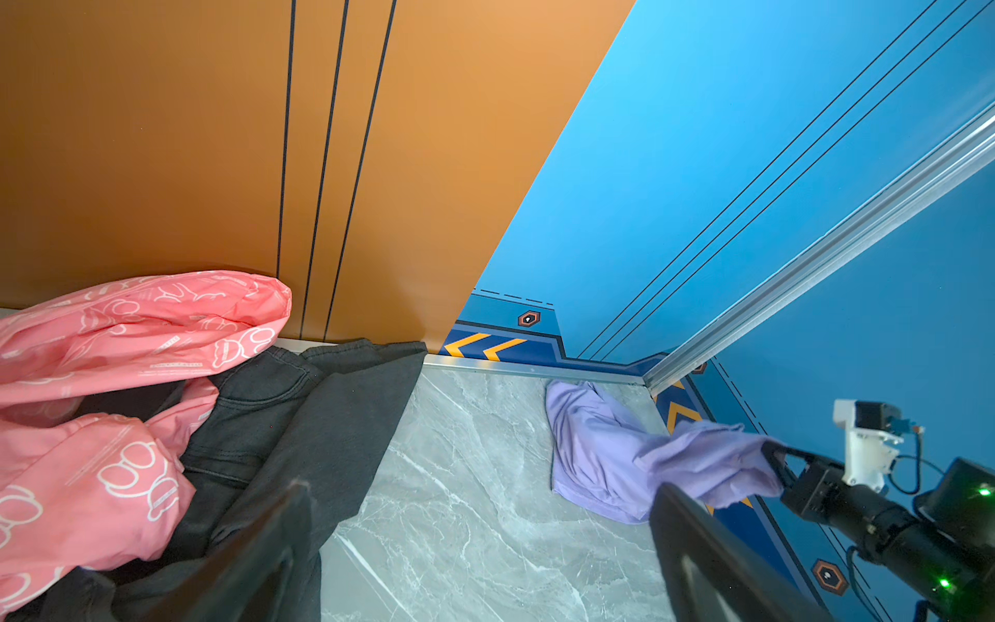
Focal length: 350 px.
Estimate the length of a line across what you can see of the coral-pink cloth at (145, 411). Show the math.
Real size ≈ 25.2 cm
Opposite edges: (145, 277), (145, 559)
Size in the image = 559 - 277 = 282 px
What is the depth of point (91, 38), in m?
0.273
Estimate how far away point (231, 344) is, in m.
0.401
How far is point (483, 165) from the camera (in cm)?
41.2
